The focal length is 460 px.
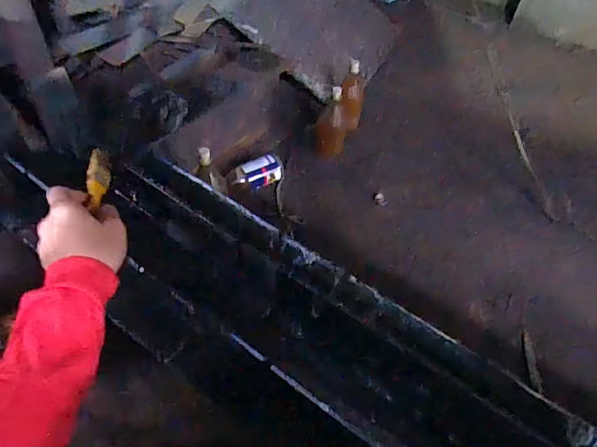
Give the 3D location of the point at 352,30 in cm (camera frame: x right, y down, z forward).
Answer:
(16.7, -59.8, 141.1)

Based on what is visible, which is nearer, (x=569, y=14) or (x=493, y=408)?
(x=493, y=408)

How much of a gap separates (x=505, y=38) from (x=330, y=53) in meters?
0.954

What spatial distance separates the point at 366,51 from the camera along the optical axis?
4.611ft

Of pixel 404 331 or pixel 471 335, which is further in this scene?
pixel 471 335

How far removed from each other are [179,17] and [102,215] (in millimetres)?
829

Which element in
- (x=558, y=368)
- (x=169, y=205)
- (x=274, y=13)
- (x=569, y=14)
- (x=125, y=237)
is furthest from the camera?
(x=569, y=14)

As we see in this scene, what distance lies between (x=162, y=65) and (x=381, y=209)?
635 mm

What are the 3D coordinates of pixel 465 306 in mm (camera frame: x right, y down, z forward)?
(320, 158, 875)

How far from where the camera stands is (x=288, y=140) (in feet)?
3.743

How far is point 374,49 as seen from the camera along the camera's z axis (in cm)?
142.2

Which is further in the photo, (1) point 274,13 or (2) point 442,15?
(2) point 442,15

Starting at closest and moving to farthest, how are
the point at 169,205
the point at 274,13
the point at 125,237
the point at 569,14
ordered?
the point at 125,237 < the point at 169,205 < the point at 274,13 < the point at 569,14

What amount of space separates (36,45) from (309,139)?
0.610m

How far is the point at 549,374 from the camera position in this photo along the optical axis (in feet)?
2.688

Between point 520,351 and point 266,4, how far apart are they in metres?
1.082

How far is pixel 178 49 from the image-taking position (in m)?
1.123

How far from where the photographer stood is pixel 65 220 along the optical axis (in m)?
0.422

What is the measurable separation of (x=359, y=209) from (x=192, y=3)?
0.670 meters

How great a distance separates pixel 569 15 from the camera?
167.4 cm

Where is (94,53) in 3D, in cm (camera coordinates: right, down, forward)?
(-46.5, -38.7, 104.2)

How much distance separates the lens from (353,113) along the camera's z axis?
1141 mm

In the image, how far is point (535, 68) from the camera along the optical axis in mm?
1605
